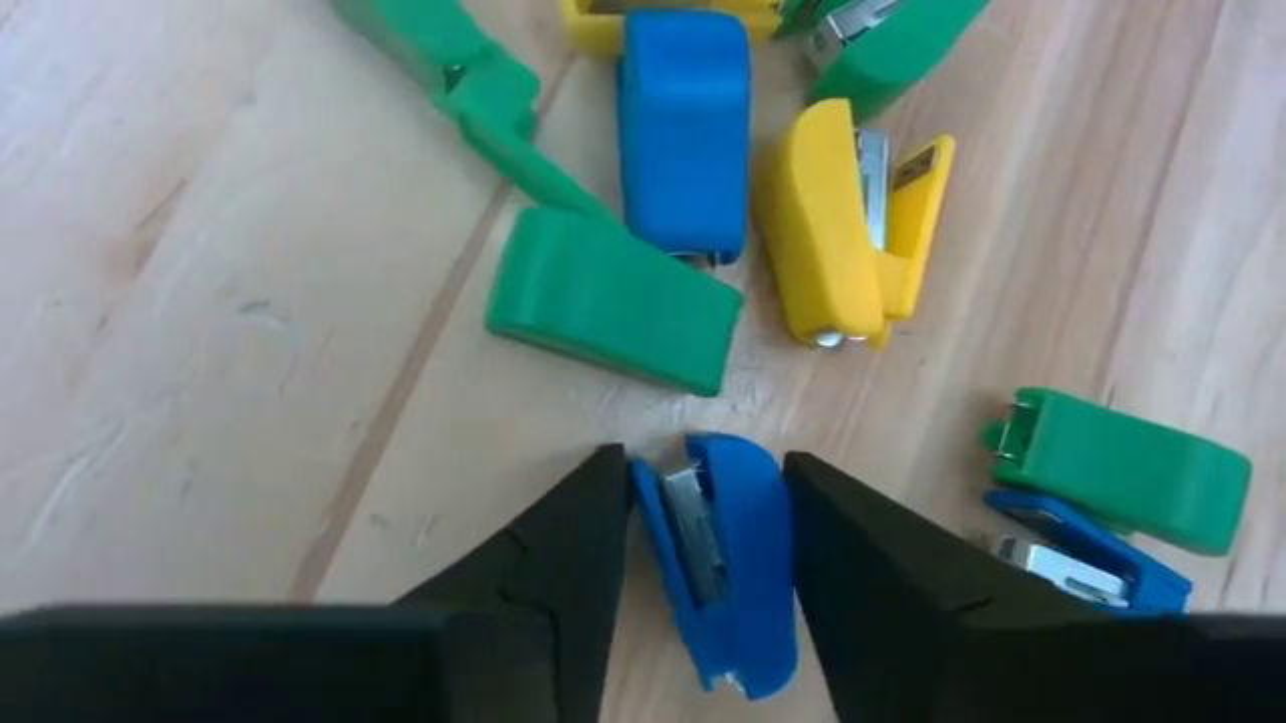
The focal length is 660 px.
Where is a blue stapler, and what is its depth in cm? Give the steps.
Pixel: (686, 61)
Edges: (619, 136), (748, 136)
Size in the image = 748 - 619 = 129 px
Physical size: about 1.9 cm
Distance from the camera = focal length * physical size / size in the image = 660 * 1.9 / 129 = 9.7 cm
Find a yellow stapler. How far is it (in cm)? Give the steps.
Pixel: (850, 274)
Edges: (807, 344), (857, 152)
Size in the image = sqrt((857 - 807)^2 + (344 - 152)^2) = 198 px
Physical size: about 3.2 cm
Distance from the camera = focal length * physical size / size in the image = 660 * 3.2 / 198 = 10.7 cm
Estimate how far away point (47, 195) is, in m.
0.095
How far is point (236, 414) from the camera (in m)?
0.099
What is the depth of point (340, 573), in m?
0.101
